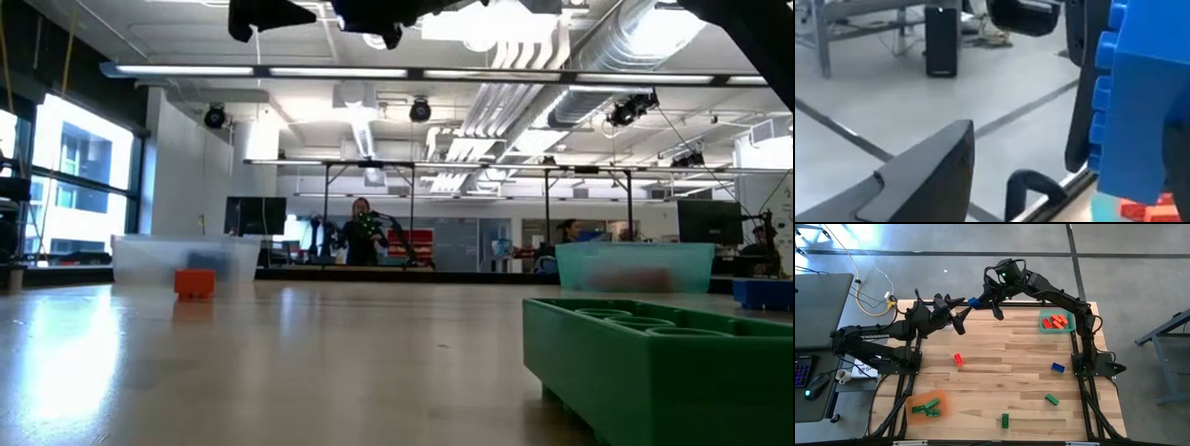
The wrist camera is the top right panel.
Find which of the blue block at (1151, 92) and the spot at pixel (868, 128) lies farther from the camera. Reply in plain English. The spot at pixel (868, 128) is farther.
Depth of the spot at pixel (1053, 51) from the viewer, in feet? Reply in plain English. I'd estimate 14 feet.
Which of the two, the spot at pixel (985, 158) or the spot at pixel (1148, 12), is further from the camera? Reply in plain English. Probably the spot at pixel (985, 158).
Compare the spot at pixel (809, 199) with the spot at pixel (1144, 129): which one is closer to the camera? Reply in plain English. I'd say the spot at pixel (1144, 129).
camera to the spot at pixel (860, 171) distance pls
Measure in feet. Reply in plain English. Roughly 8 feet from the viewpoint.
